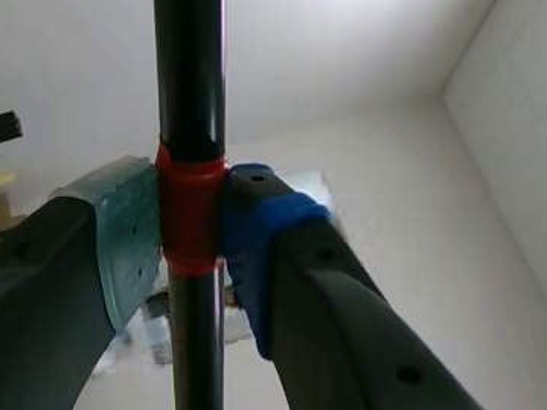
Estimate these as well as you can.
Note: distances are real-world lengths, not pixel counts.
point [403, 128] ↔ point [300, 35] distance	96 cm
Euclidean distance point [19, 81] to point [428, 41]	161 cm
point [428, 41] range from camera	245 cm
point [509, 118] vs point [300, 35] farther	point [509, 118]
